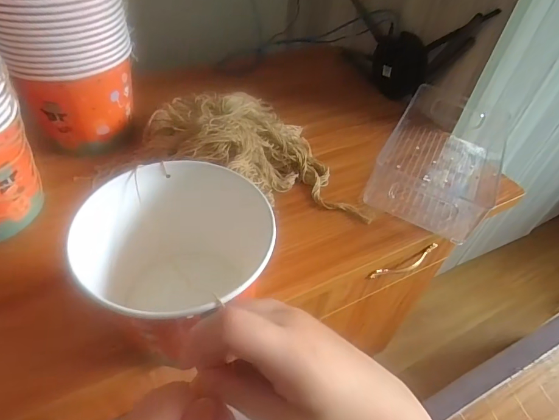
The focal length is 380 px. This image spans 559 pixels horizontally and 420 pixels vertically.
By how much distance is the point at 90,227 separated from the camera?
317mm

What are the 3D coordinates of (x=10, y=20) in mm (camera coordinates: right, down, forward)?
(-300, -211, 409)

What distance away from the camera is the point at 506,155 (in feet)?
2.859

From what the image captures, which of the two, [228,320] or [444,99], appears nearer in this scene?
[228,320]

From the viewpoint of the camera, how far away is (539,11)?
1.828 feet

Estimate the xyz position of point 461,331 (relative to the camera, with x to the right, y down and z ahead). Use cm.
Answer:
(54.9, 36.6, 115.1)

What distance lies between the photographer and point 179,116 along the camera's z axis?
52.5 centimetres

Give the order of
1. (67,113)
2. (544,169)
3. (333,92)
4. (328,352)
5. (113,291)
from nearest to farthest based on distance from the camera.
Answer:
(328,352), (113,291), (67,113), (333,92), (544,169)

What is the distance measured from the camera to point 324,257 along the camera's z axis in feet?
1.541

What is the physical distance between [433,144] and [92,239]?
55.0 centimetres

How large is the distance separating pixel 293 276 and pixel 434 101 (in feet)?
1.405

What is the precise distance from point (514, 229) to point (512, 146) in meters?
0.627

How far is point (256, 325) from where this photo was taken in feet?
0.667

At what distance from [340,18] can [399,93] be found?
0.776 ft

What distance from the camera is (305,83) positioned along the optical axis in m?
0.750

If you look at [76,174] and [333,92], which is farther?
[333,92]

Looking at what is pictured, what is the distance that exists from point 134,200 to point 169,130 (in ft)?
0.634

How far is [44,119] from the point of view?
502 mm

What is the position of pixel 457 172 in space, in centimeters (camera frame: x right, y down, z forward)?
(28.4, -6.0, 60.2)

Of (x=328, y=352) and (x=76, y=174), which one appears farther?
(x=76, y=174)

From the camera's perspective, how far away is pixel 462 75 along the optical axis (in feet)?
2.004

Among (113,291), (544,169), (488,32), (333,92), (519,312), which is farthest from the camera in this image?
(519,312)

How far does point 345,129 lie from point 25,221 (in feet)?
1.646
